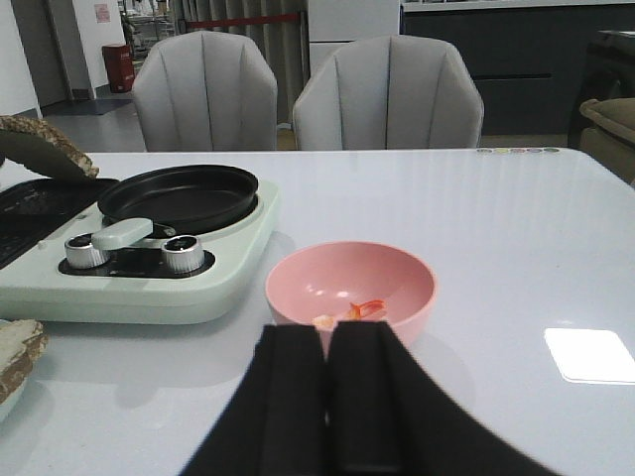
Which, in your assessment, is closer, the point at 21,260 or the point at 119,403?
the point at 119,403

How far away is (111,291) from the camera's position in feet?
1.249

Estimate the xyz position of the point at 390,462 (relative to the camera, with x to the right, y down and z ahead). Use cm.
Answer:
(1.2, 3.7, 7.7)

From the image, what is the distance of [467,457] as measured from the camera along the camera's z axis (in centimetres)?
6.9

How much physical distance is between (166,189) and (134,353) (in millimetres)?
231

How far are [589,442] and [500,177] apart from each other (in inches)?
19.44

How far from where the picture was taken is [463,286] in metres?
0.472

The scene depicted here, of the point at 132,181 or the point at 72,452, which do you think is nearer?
the point at 72,452

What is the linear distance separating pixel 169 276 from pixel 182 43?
4.966 feet

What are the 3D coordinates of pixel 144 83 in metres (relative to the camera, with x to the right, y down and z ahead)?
(-0.565, -0.473, 1.628)

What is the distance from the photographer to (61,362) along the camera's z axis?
39.4 centimetres

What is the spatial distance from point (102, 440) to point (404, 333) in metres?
0.209

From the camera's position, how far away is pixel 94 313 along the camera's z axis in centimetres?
39.6

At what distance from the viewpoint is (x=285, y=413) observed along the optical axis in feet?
0.274

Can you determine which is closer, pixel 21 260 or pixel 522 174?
pixel 21 260

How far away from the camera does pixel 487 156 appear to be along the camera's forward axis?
0.826 meters

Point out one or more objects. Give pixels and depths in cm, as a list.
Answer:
- pink bowl (348, 289): 42.9 cm
- shrimp (364, 308): 41.4 cm

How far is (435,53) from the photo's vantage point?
1247 millimetres
